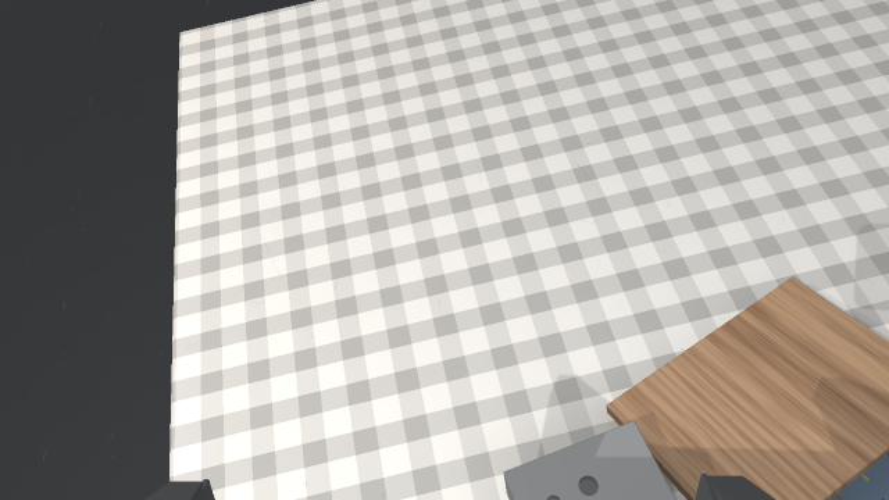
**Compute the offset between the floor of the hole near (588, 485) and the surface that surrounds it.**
0.007 m

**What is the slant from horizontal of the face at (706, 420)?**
12 deg

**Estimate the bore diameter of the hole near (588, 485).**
0.008 m

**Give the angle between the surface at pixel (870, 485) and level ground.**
0 deg

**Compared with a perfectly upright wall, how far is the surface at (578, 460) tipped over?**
90 deg

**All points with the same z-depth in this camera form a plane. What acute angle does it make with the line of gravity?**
56 deg

